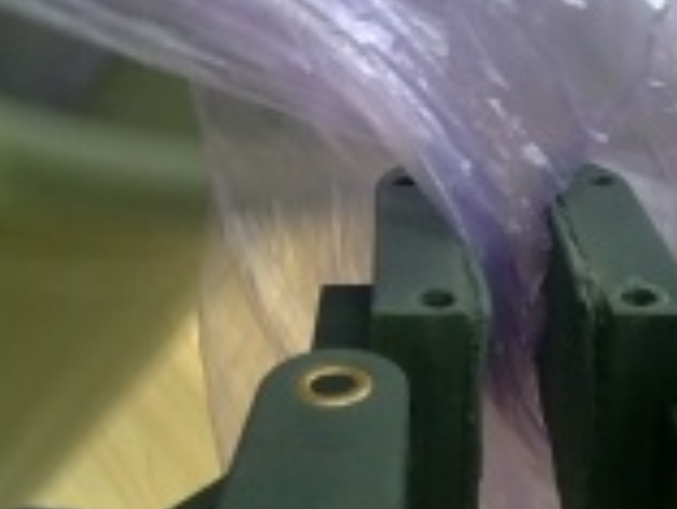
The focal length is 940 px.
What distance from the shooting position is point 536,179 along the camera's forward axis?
106 millimetres

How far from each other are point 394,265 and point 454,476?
0.063 feet

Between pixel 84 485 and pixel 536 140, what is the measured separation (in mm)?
271

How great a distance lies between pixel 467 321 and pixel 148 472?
0.30 m

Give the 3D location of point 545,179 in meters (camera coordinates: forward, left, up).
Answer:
(0.107, -0.024, 0.009)

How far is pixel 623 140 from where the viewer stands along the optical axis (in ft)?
0.40

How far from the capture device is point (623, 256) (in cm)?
8.5

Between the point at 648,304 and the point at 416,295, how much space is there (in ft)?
0.06

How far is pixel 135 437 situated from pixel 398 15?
0.944 ft

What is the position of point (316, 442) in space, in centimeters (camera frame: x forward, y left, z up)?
(6.5, 0.1, -1.2)

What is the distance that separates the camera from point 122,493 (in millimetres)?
345

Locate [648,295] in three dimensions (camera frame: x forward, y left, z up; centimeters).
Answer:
(7.9, -2.7, -0.3)

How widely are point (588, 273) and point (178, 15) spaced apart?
5.8cm

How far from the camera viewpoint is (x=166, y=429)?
0.38 metres

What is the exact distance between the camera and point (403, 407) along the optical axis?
2.64 inches

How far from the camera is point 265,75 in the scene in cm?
10.9

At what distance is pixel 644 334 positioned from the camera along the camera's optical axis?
76 millimetres

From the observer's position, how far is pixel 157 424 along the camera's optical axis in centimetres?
37.7
